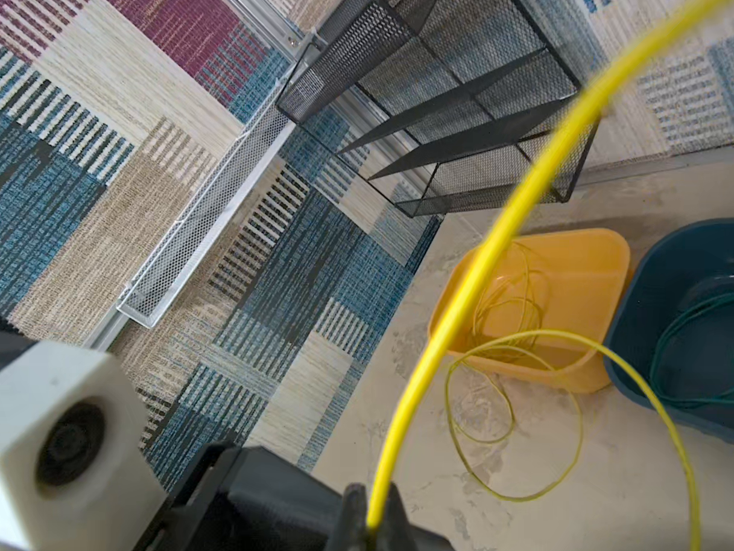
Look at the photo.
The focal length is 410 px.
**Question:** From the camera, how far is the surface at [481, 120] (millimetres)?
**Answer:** The depth is 642 millimetres.

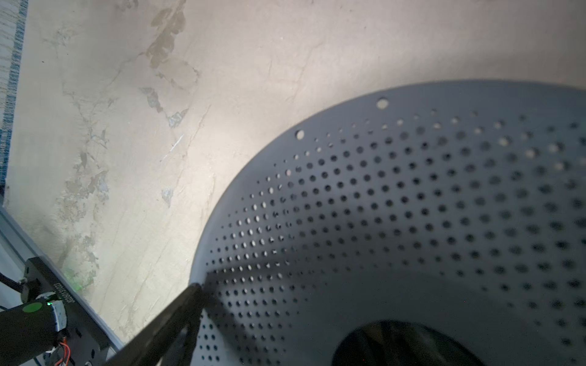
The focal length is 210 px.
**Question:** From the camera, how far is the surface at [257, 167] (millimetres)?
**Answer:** The depth is 82 millimetres.

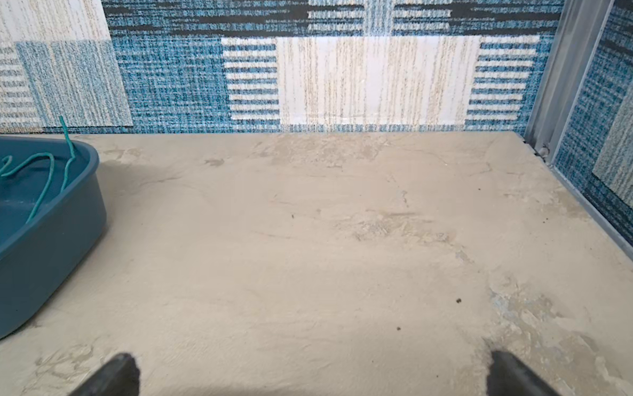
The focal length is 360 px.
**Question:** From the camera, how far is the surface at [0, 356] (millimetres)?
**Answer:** The depth is 235 millimetres.

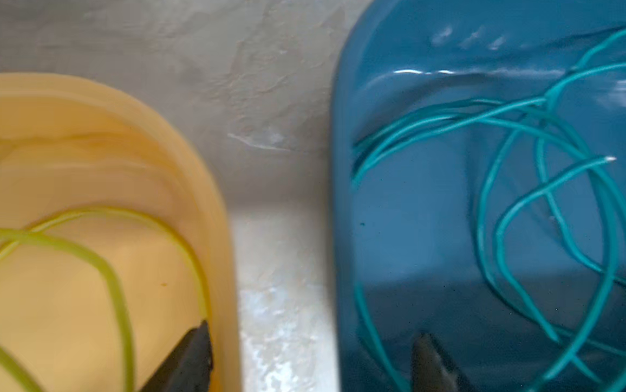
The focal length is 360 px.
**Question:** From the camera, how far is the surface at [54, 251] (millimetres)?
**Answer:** The depth is 150 millimetres.

